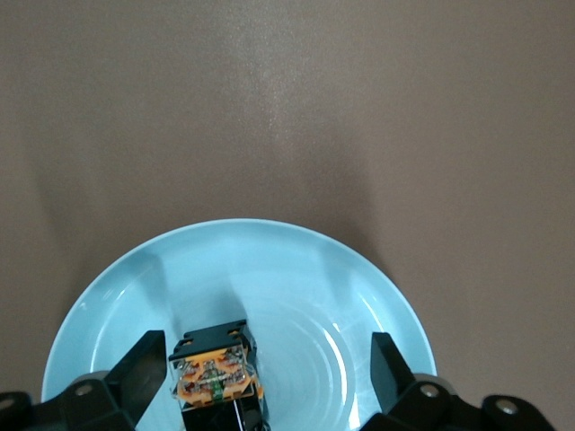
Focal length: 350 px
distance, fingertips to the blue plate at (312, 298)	33 mm
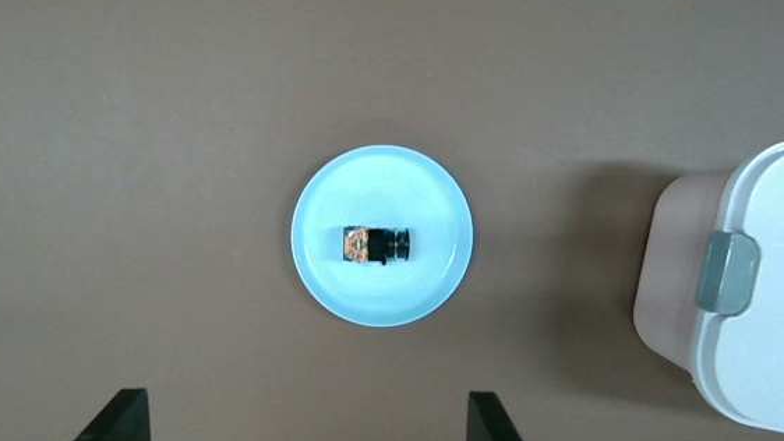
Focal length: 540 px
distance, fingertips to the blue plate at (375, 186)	413 mm
